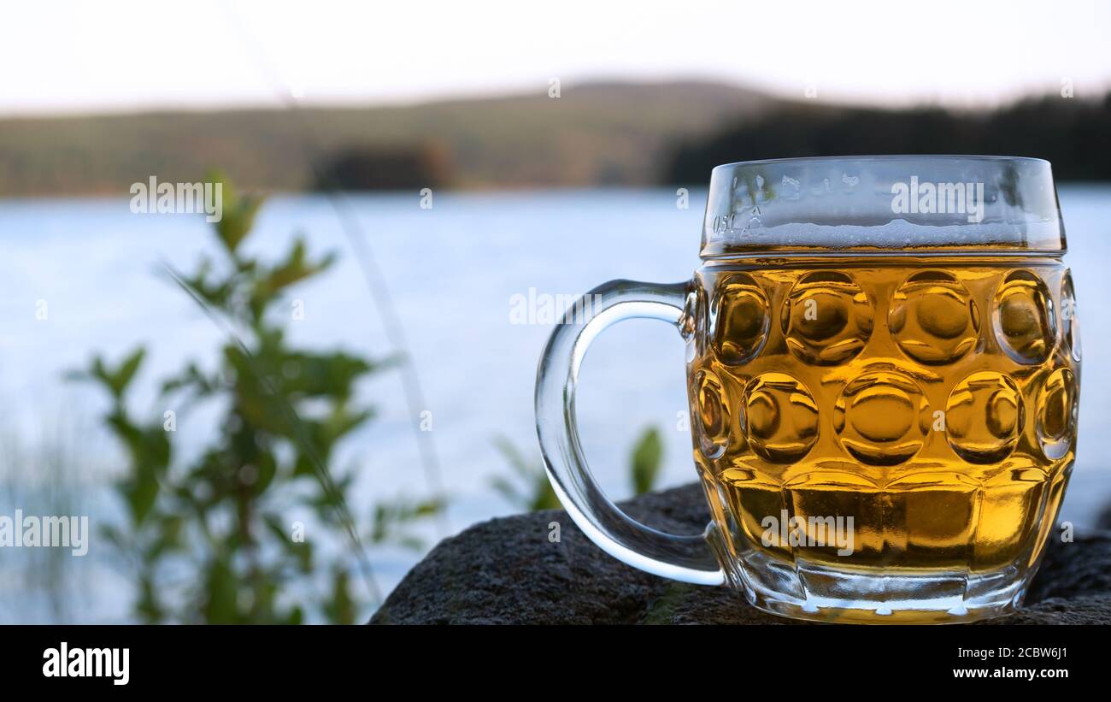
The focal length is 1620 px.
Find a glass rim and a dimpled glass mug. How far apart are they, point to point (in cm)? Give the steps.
Glass rim: at (884, 203), depth: about 42.3 cm
Dimpled glass mug: at (855, 386), depth: about 41.8 cm
Gap in the image plane: about 4.8 cm
Depth gap = 42.3 - 41.8 = 0.5 cm
Distance = sqrt(gap in the image plane^2 + depth gap^2) = sqrt(4.8^2 + 0.5^2) = 4.8 cm
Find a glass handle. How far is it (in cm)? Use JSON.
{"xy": [570, 446], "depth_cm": 45.1}
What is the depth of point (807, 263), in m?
0.423
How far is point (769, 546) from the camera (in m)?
0.435
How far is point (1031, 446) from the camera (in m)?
0.426
